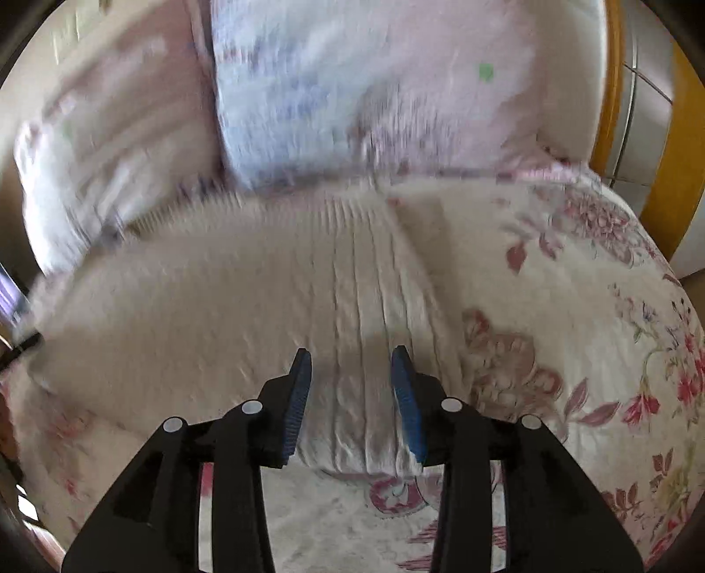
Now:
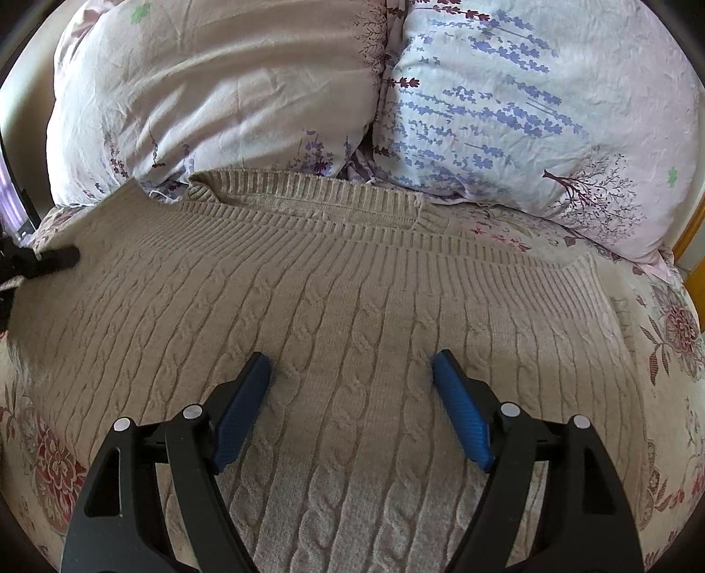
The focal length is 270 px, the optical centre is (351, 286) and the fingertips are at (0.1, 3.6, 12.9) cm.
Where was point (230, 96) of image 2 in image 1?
[128, 170]
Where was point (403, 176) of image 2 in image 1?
[241, 185]
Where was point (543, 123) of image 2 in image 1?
[309, 104]
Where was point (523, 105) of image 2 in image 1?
[290, 100]
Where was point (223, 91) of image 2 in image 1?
[123, 168]
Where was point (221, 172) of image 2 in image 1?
[141, 219]
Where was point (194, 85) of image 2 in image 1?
[107, 168]
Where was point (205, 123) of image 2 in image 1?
[120, 190]
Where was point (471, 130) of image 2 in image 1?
[265, 136]
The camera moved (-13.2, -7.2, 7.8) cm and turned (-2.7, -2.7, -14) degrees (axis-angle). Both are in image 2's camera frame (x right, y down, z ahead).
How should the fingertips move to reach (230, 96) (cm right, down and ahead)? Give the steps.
Match in image 1: (128, 170)
Lens distortion: too large to triangulate
Depth by eye: about 15.6 cm
Right of the camera: about -9.5 cm
Down from the camera: about -14.8 cm
Offset = (right, down, depth) - fingertips = (-9.5, -14.8, 15.6) - (0.1, 3.6, 12.9) = (-9.6, -18.4, 2.7) cm
If I closed now, would that point be between the fingertips? no
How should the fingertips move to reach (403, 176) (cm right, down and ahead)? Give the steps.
Match in image 1: (241, 185)
Lens distortion: too large to triangulate
Depth by eye: about 21.7 cm
Right of the camera: about 4.5 cm
Down from the camera: about -9.6 cm
Offset = (right, down, depth) - fingertips = (4.5, -9.6, 21.7) - (0.1, 3.6, 12.9) = (4.4, -13.2, 8.8) cm
If I closed now, would that point be between the fingertips? no
